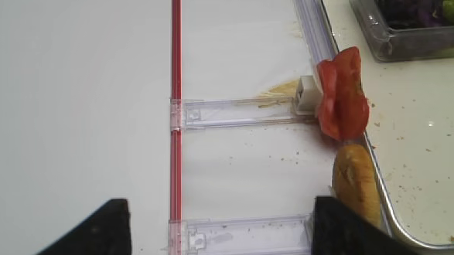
Question: State the lateral offset of the tray seen at <417, 98> with respect to the gripper tips. A rough figure will do.
Answer: Close to 22 centimetres to the right.

Question: Distance the end effector must still advance to draw level with the tray seen at <417, 98>? A rough figure will do.
Answer: About 29 centimetres along the axis.

